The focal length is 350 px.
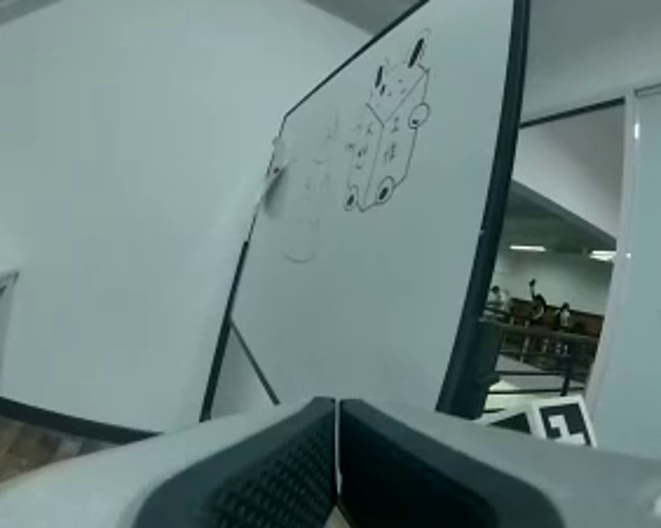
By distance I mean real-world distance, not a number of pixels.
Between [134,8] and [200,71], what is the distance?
0.493m

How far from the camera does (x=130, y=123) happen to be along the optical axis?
56.67 inches

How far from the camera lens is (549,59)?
199.3 centimetres

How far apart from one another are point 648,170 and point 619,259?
469mm

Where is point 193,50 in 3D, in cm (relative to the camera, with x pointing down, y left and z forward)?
(-104.4, 68.5, 149.9)

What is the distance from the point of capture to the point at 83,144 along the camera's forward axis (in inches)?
54.06

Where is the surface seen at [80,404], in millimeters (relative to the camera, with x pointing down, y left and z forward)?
(709, 1211, 1487)

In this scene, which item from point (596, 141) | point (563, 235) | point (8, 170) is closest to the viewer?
point (8, 170)

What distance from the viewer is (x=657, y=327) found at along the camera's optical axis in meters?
1.218

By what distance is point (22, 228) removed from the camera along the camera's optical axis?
1.311m

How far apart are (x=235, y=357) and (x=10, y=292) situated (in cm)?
112.1

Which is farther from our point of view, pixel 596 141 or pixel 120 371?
pixel 596 141

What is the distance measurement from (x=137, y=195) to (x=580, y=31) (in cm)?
288.0

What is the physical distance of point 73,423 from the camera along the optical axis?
1.483 metres

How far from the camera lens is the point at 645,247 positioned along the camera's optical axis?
1314 millimetres

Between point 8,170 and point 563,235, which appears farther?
point 563,235

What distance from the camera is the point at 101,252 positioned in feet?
4.799

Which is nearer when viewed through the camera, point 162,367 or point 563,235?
point 162,367

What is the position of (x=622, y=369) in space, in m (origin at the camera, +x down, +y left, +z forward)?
(0.505, -1.307, 1.313)

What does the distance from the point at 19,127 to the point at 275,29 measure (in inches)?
53.80

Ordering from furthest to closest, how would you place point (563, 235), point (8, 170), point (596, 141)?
1. point (563, 235)
2. point (596, 141)
3. point (8, 170)

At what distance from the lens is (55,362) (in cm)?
142.5

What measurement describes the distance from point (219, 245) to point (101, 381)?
0.883 metres
